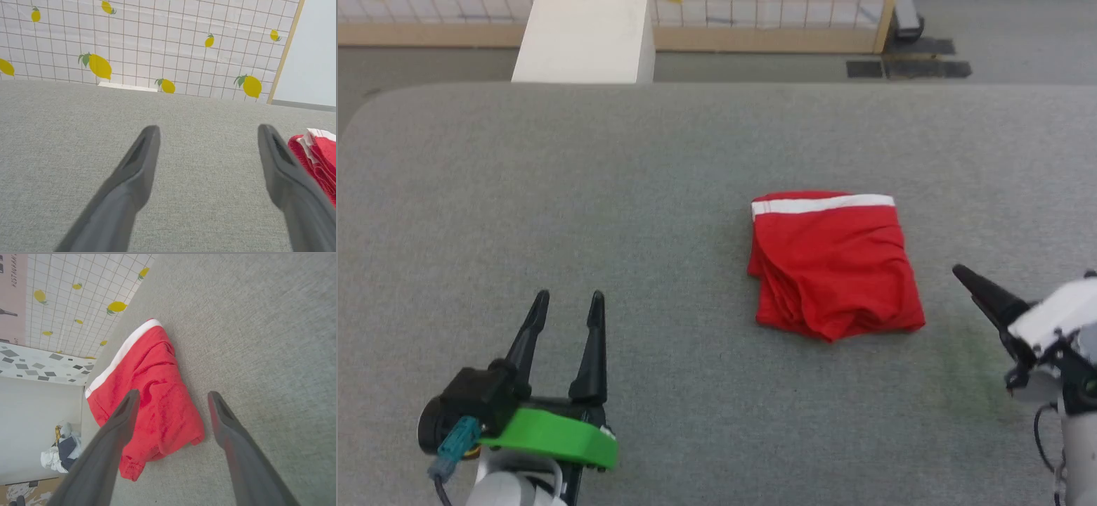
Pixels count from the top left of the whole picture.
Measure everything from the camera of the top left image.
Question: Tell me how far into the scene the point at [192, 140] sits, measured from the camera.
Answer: 33.8 centimeters.

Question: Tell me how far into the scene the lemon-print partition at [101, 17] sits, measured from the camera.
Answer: 86.2 centimeters.

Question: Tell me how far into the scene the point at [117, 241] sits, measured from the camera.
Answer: 7.1 centimeters.

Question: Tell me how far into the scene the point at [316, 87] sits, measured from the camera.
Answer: 111.0 centimeters.

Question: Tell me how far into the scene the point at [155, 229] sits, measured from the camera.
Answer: 22.7 centimeters.

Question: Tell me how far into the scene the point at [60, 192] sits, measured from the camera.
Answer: 25.5 centimeters.

